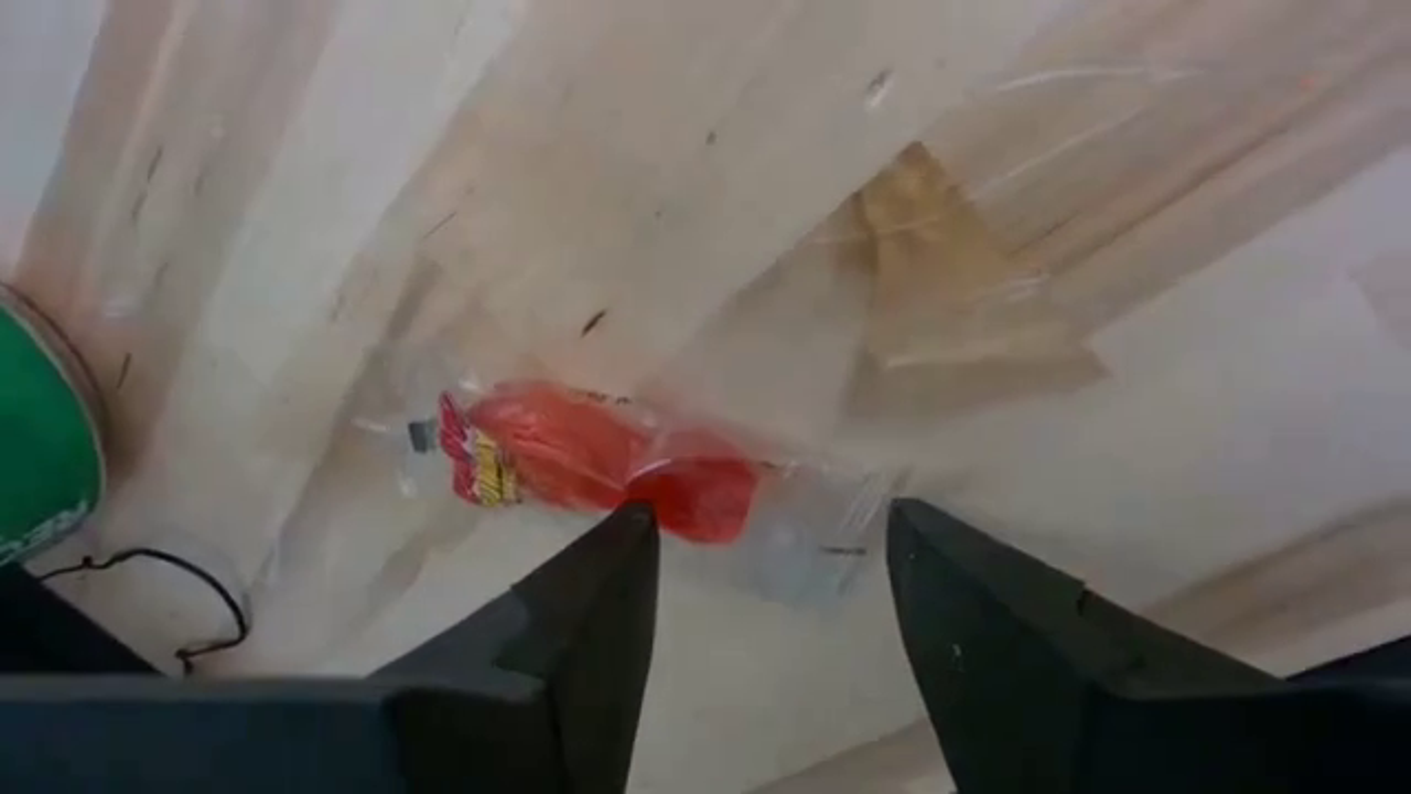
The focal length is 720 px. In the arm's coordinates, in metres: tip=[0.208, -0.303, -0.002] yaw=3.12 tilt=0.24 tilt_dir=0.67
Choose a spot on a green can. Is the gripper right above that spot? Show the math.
Green can: pixel (51, 440)
Going straight down, the gripper lands at: (780, 514)
Offset right in the image ≈ -0.127 m
Offset up in the image ≈ 0.005 m
Image right, in the arm's axes = (cos(yaw), sin(yaw)) = (cos(3.12), sin(3.12)) = (-1.000, 0.022)
Image up, in the arm's axes = (-sin(yaw), cos(yaw)) = (-0.022, -1.000)
Move = offset right × image right + offset up × image up = -0.127 × (-1.000, 0.022) + 0.005 × (-0.022, -1.000) = (0.127, -0.008) m
Goal = tip + move = (0.208, -0.303) + (0.127, -0.008) = (0.335, -0.311) m
Length of the move = √(0.127² + (-0.008)²) = 0.127 m
Lined up (within 0.02 m)? 0.127 ≥ 0.02, so no
